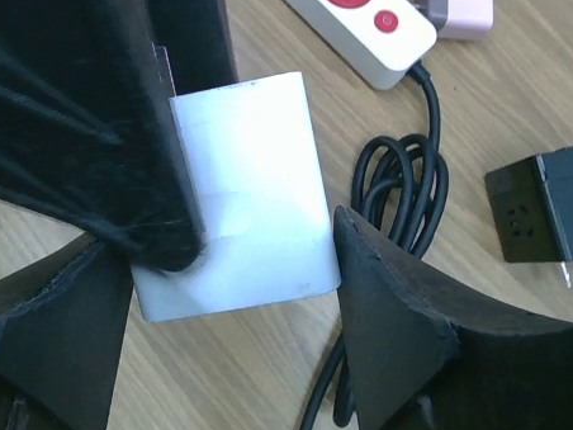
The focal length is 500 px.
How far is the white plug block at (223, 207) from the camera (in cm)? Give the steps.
Actual size ≈ 5.4 cm
Edges: (201, 93), (243, 307)
Size in the image = √((243 - 201)² + (307 - 93)²) = 218 px
Depth = focal length × actual size / size in the image = 500 × 5.4 / 218 = 12.4 cm
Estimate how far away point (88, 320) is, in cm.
10.5
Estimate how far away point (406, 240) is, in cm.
27.7
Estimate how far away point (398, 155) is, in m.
0.292
